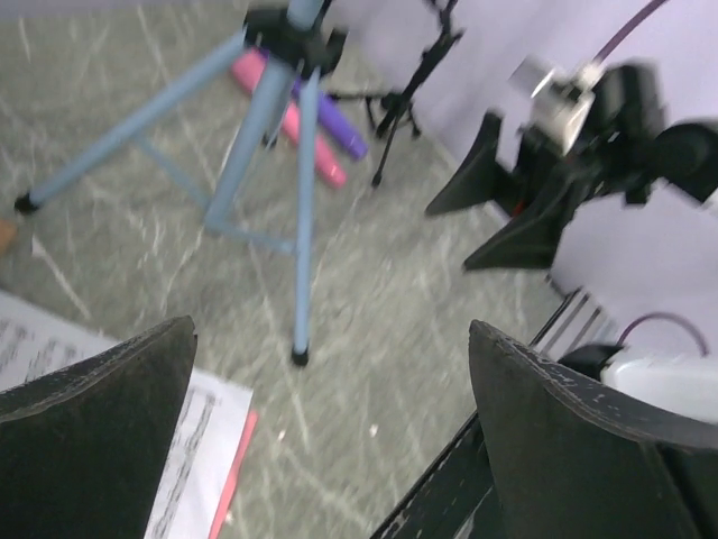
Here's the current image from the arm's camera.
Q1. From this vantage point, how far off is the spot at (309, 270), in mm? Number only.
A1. 443

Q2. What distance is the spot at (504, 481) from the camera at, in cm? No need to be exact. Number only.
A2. 11

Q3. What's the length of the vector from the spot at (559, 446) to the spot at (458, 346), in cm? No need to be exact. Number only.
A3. 58

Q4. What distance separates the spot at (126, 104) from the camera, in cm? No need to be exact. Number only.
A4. 58

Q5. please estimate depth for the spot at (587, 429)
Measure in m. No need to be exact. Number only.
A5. 0.08

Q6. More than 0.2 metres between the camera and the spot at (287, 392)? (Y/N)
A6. Y

